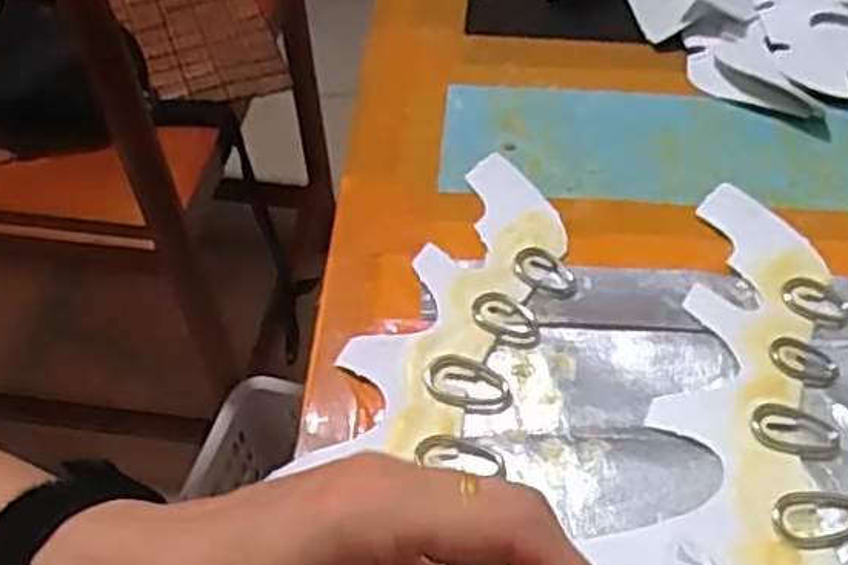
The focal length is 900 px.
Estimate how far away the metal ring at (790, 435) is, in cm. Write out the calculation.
Edges: (750, 418), (840, 446)
Real size ≈ 3.5 cm
Size in pixels = √((840 - 750)² + (446 - 418)²) = 94 px
Distance from the camera = focal length × real size / size in pixels = 900 × 3.5 / 94 = 33.5 cm
